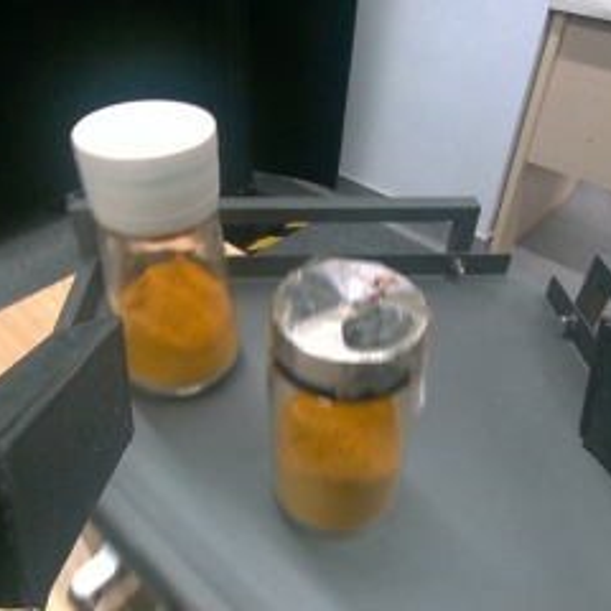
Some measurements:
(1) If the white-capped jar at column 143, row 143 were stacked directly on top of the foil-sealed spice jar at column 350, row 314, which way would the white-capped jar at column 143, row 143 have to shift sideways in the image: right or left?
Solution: right
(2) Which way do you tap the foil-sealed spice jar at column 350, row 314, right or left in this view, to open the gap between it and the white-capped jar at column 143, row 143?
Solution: right
